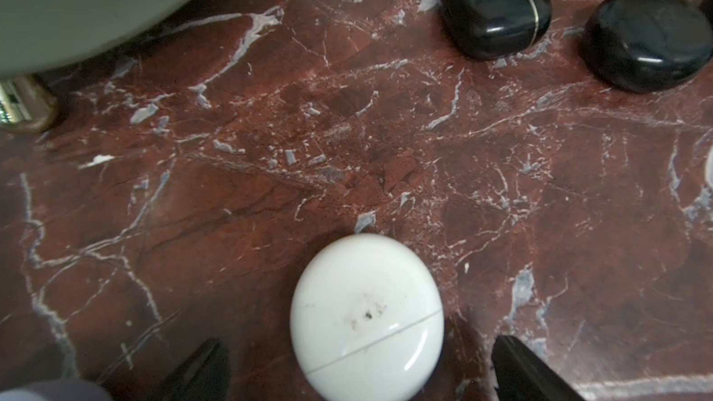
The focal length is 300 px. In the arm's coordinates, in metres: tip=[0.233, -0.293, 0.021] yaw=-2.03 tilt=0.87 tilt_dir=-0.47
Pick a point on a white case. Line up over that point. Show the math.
White case: at (366, 324)
Going straight down, the gripper lands at: (360, 348)
Offset right in the image: about 0.002 m
Offset up in the image: about 0.007 m
Image right, in the arm's axes = (cos(yaw), sin(yaw)) = (cos(-2.03), sin(-2.03)) = (-0.443, -0.896)
Image up, in the arm's axes = (-sin(yaw), cos(yaw)) = (0.896, -0.443)
Move = offset right * image right + offset up * image up = 0.002 * (-0.443, -0.896) + 0.007 * (0.896, -0.443) = (0.005, -0.005) m
Target = tip + move = (0.233, -0.293) + (0.005, -0.005) = (0.238, -0.298) m
Length of the move = sqrt(0.005^2 + (-0.005)^2) = 0.007 m
Already lined up (within 0.02 m)? 0.007 < 0.02, so yes
